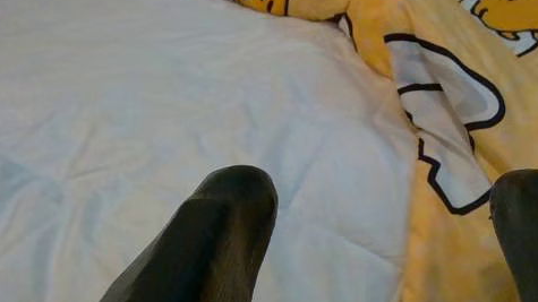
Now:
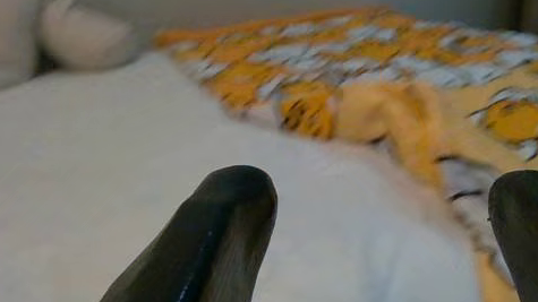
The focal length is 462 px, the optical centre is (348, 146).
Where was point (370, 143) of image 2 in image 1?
[330, 20]
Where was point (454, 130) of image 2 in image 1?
[416, 2]
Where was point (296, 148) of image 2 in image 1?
[241, 23]
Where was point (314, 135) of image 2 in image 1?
[267, 7]
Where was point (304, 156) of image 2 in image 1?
[246, 32]
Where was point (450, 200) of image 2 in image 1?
[400, 94]
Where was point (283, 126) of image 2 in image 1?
out of view
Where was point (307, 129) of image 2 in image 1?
out of view
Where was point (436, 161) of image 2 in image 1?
[388, 41]
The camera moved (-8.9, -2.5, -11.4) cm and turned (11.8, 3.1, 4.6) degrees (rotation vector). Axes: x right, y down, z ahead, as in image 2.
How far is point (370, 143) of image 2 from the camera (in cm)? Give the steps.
Same point in image 1: (330, 20)
Lens distortion: small
Without the rotation = (330, 20) rotated by (-11.8, -3.1, -4.6) degrees = (300, 120)
Shift in x = 300 - 370 = -70 px
Pixels from centre = 300 - 348 = -48 px
Depth = (focal length * move right - pixels from centre * move ahead) / shift = (462 * (-8.9) - (-48) * (-11.4)) / (-70) = (-4111.8 - 547.2) / (-70) = -4659 / (-70) = 66.6 cm
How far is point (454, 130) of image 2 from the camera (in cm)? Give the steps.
Same point in image 1: (416, 2)
Lens distortion: small
Without the rotation = (416, 2) rotated by (-11.8, -3.1, -4.6) degrees = (381, 98)
Shift in x = 381 - 454 = -73 px
Pixels from centre = 381 - 348 = 33 px
Depth = (focal length * move right - pixels from centre * move ahead) / shift = (462 * (-8.9) - 33 * (-11.4)) / (-73) = (-4111.8 - (-376.2)) / (-73) = -3735.6 / (-73) = 51.2 cm
